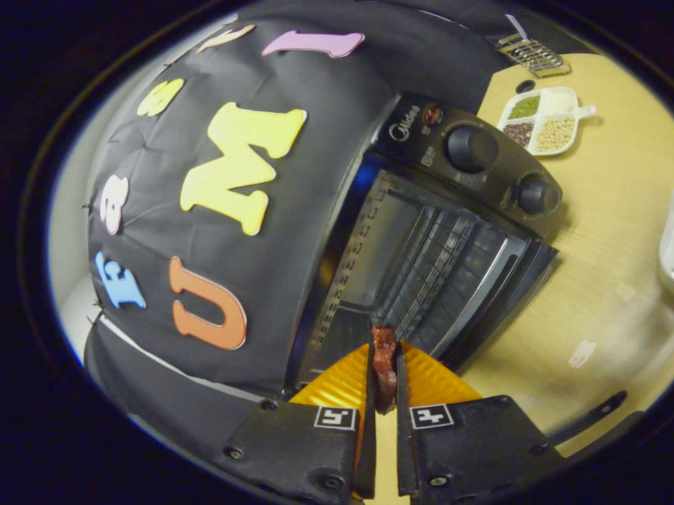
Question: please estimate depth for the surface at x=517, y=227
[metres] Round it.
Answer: About 0.14 m.

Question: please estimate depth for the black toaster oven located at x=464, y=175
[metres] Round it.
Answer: About 0.12 m.

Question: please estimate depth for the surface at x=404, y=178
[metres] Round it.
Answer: About 0.13 m.

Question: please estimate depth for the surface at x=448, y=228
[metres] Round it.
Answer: About 0.26 m.

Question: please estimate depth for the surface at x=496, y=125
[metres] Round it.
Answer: About 0.27 m.

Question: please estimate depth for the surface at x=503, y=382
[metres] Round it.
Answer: About 0.14 m.

